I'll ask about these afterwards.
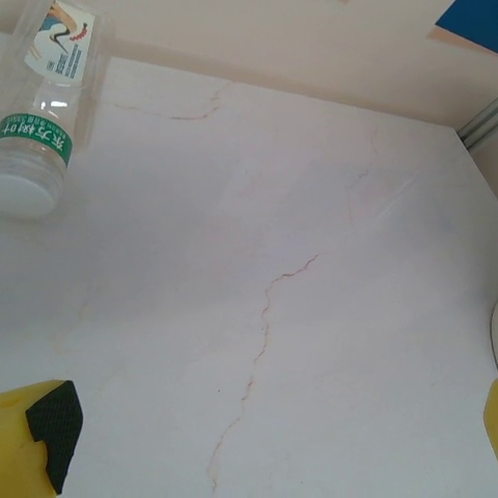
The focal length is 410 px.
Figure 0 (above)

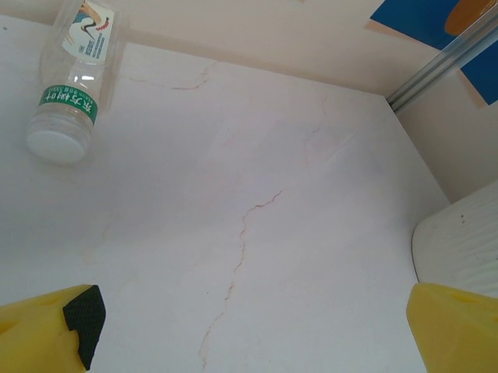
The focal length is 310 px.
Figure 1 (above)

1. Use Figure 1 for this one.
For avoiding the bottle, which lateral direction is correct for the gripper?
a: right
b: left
a
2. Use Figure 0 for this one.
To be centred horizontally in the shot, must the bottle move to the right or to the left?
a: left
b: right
b
